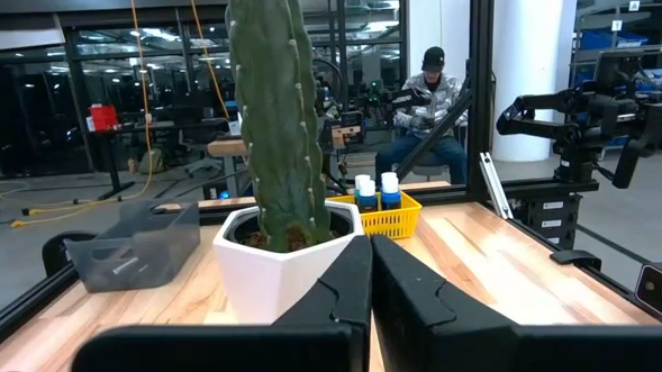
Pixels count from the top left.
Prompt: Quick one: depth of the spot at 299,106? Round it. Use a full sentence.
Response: In this image, the depth of the spot at 299,106 is roughly 29 cm.

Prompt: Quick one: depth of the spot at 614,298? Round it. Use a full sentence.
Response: In this image, the depth of the spot at 614,298 is roughly 42 cm.

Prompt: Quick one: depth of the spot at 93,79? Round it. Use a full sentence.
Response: In this image, the depth of the spot at 93,79 is roughly 435 cm.

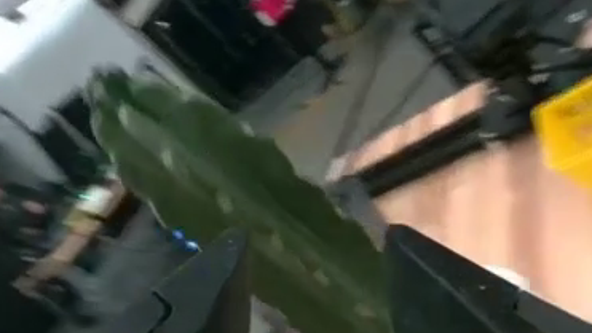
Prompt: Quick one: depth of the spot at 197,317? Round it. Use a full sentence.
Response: In this image, the depth of the spot at 197,317 is roughly 7 cm.

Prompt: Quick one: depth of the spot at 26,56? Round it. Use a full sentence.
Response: In this image, the depth of the spot at 26,56 is roughly 425 cm.

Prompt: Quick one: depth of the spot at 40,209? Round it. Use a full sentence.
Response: In this image, the depth of the spot at 40,209 is roughly 406 cm.

